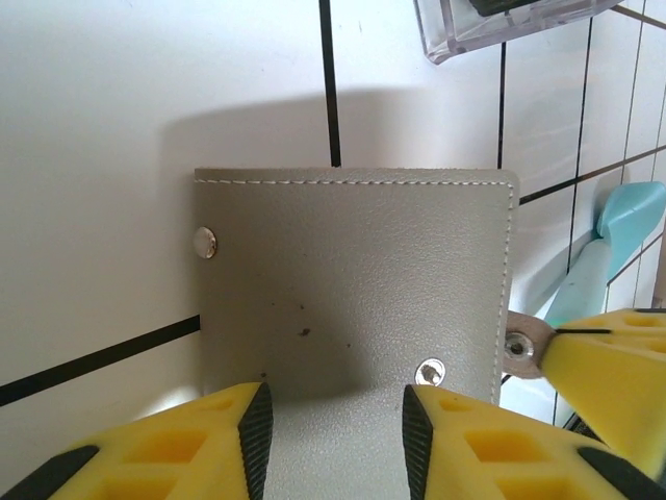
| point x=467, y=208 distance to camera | 0.103 m. |
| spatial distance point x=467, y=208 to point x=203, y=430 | 0.077 m. |
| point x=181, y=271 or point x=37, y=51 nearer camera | Point x=37, y=51. |
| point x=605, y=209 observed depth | 0.284 m. |
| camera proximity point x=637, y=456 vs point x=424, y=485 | Point x=424, y=485. |
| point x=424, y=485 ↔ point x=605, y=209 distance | 0.281 m. |
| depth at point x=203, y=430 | 0.070 m. |
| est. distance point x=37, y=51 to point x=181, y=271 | 0.049 m. |
